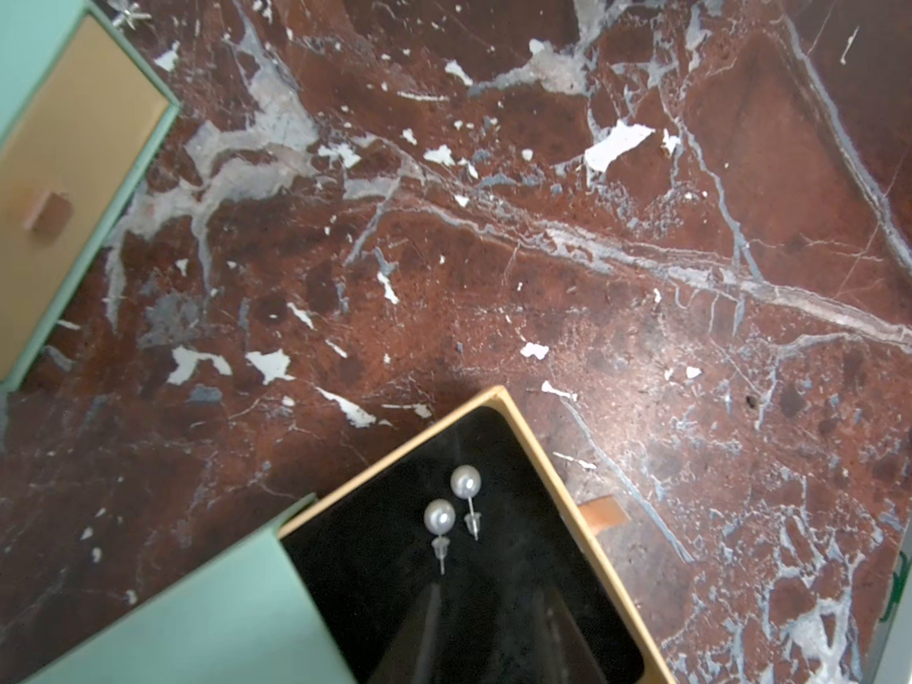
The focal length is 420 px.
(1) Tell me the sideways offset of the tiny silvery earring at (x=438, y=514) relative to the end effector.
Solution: left 13 millimetres
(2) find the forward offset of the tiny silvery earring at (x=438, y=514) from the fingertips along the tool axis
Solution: 18 millimetres
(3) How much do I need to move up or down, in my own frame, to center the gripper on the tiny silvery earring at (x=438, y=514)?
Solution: up 9 millimetres
